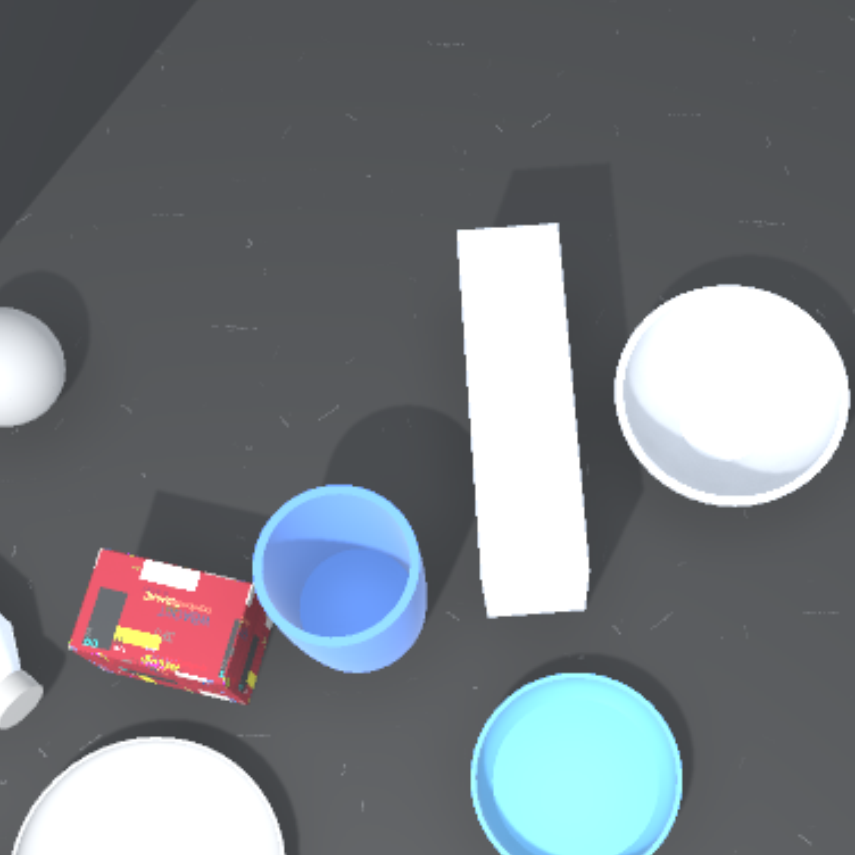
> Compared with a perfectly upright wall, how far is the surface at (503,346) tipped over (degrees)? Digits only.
90
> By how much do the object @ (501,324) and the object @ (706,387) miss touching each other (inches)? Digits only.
1
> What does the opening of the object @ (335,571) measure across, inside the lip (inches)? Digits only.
3
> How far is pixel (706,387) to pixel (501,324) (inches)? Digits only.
6
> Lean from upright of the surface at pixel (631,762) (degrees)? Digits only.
90
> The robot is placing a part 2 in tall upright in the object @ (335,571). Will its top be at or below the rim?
yes
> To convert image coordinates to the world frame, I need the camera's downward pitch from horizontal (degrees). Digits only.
70
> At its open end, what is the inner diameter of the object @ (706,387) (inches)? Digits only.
5
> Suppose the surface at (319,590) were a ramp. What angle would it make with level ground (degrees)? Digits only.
1
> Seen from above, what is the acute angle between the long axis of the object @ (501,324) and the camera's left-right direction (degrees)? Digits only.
87
